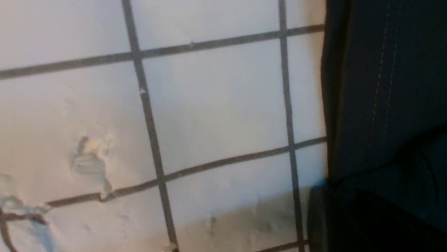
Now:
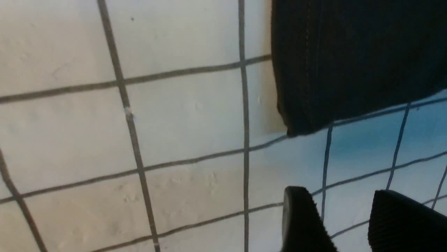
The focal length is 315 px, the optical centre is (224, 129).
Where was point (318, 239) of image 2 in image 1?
on the gripper
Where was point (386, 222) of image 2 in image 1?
on the gripper
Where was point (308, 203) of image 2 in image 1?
on the gripper
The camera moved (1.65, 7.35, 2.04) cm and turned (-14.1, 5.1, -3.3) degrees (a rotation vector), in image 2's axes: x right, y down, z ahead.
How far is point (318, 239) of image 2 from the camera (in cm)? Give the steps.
Same point in image 1: it moves with the camera, so can't triangulate
Depth by eye ≈ 8.5 cm
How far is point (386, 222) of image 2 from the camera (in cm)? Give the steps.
Same point in image 1: it moves with the camera, so can't triangulate
Depth by eye ≈ 10.2 cm
